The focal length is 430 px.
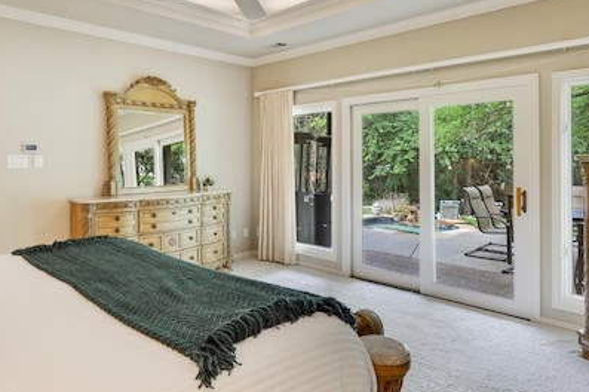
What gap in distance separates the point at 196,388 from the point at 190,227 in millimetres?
3717

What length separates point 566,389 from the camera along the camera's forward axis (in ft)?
9.28

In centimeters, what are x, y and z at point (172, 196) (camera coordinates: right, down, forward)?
(-134, 0, 456)

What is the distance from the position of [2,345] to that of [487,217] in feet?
13.0

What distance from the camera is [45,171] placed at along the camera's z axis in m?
3.93

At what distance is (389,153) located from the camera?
4755 millimetres

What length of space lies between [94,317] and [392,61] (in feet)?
12.5

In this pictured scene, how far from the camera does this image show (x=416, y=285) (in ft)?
15.3

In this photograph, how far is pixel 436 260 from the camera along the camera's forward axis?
14.7ft

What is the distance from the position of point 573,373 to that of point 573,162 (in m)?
1.62

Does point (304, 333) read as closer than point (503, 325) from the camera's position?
Yes

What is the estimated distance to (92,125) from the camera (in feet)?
14.0

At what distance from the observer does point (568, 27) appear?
3418mm

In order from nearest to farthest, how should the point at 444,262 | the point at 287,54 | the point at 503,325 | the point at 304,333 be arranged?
1. the point at 304,333
2. the point at 503,325
3. the point at 444,262
4. the point at 287,54

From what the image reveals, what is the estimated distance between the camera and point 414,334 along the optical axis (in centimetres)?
355

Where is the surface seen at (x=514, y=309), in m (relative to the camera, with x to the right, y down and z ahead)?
(1.87, 0.96, 4.00)

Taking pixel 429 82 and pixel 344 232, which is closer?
pixel 429 82

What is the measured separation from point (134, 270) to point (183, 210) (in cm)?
259

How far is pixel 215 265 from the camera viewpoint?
16.6 feet

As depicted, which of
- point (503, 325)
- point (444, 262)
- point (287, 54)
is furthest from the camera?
point (287, 54)

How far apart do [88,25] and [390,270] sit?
413 cm

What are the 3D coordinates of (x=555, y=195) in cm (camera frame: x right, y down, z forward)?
(210, -3, 371)
